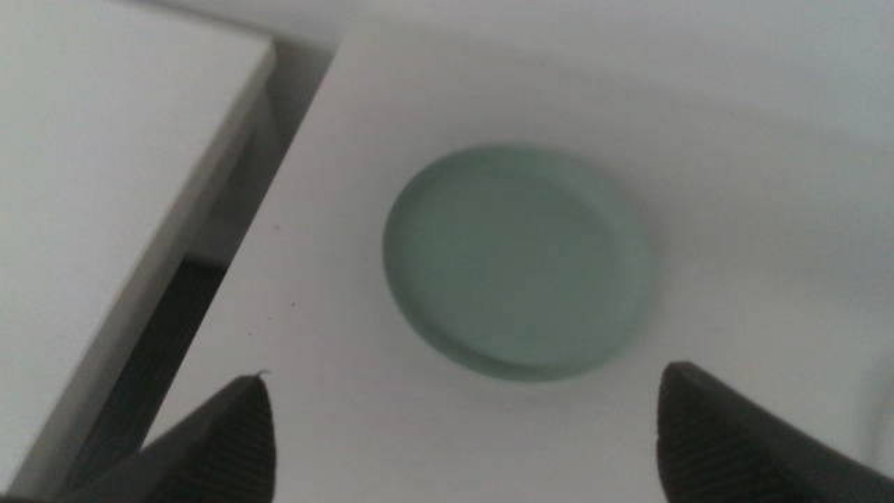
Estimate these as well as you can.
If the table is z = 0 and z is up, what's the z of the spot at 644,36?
Approx. 2.0 inches.
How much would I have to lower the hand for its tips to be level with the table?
Approx. 10.8 inches.
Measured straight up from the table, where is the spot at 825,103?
Approx. 1.2 inches.
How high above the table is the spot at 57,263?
Approx. 0.0 inches.
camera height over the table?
Approx. 15.4 inches.
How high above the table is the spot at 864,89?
Approx. 2.1 inches.
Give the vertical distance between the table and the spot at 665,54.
Approx. 1.5 inches.
